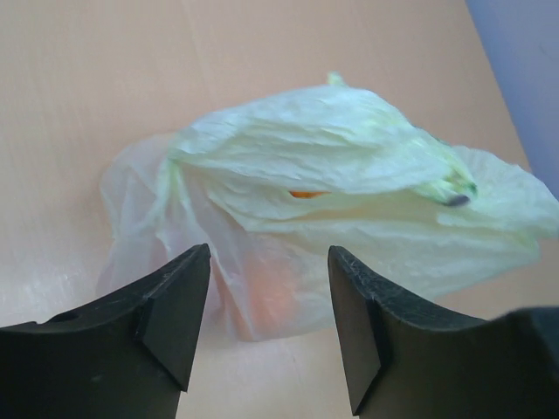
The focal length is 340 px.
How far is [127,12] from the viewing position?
0.363 meters

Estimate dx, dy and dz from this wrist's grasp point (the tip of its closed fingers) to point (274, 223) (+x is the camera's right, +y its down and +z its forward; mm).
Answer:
(1, -10, 92)

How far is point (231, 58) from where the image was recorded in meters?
0.406

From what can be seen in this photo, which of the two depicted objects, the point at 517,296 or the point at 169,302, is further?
the point at 517,296

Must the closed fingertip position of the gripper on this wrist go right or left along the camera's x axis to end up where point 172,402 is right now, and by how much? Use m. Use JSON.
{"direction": "left", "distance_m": 0.027}

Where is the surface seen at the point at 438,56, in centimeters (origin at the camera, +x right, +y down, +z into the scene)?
(27.3, -27.7, 59.2)

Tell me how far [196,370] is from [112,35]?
34.5 centimetres

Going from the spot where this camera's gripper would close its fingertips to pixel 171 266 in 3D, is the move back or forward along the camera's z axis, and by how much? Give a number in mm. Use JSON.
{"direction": "back", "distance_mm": 34}

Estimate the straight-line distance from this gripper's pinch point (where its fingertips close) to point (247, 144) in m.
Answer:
0.078

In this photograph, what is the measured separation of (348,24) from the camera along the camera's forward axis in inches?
20.07

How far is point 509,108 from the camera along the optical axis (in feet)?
2.181

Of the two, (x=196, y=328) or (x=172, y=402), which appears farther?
(x=196, y=328)

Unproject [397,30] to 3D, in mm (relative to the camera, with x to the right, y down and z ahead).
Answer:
(192, -305, 561)

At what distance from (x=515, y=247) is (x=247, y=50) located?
35.6 centimetres

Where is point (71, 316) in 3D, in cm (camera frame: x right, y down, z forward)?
(-4.7, 2.3, 7.5)

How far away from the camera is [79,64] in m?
0.329

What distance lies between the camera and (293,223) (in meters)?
0.242

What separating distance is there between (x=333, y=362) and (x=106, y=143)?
32.6 centimetres

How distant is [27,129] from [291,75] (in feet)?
0.968

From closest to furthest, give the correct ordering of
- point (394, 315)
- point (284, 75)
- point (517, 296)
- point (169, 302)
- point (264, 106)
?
point (394, 315)
point (169, 302)
point (264, 106)
point (284, 75)
point (517, 296)

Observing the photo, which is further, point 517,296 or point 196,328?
point 517,296

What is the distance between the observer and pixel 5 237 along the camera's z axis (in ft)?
0.897

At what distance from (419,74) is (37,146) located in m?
0.540

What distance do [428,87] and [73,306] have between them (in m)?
0.576

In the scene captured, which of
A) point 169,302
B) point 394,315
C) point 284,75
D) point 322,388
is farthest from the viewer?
point 284,75

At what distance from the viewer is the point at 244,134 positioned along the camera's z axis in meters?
0.197

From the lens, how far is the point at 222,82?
15.50 inches
